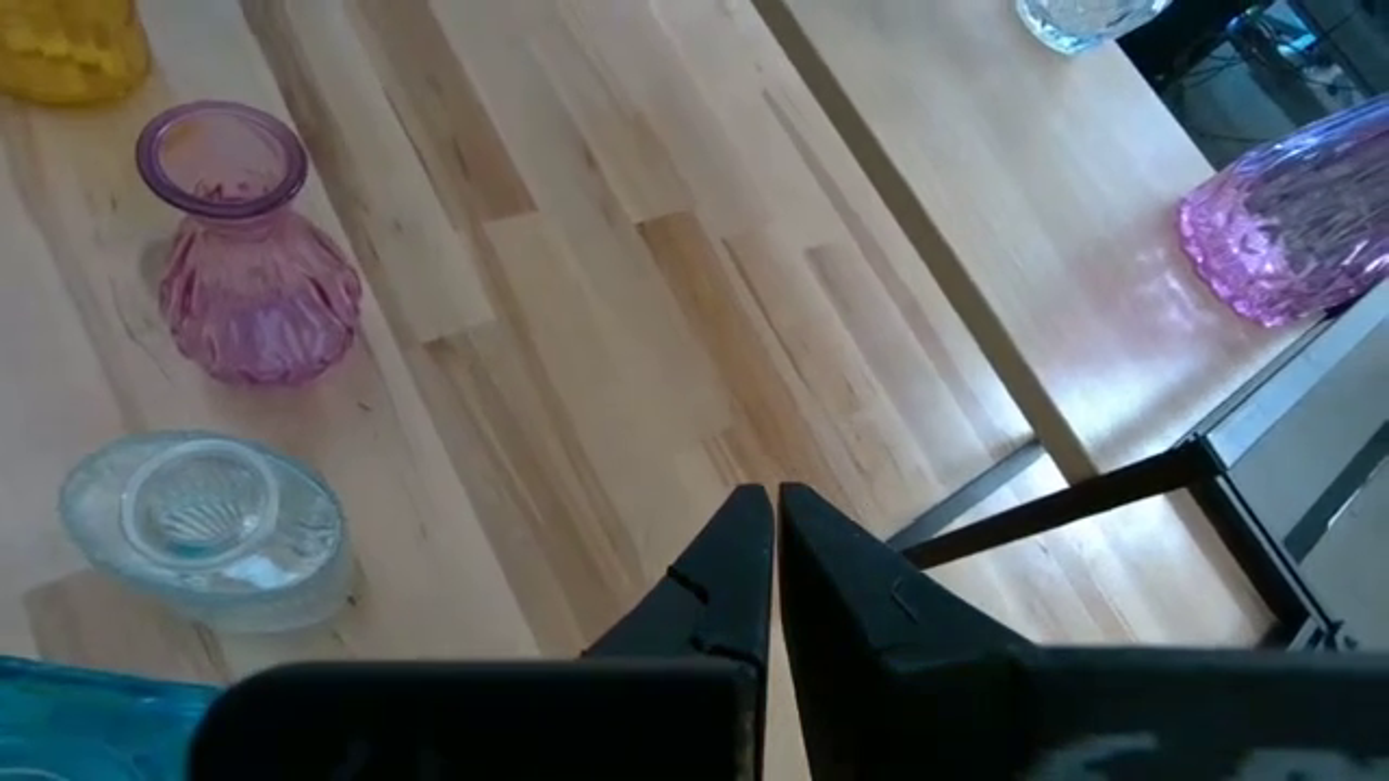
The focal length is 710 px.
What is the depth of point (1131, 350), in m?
0.245
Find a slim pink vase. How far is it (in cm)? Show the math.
Pixel: (263, 285)
Edges: (181, 107), (296, 382)
Span in pixels = √((296 - 181)² + (382 - 107)²) = 298 px
True span ≈ 9.5 cm
Distance = focal length · true span / span in pixels = 710 · 9.5 / 298 = 22.6 cm
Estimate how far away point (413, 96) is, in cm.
34.6
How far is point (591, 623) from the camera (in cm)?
28.0
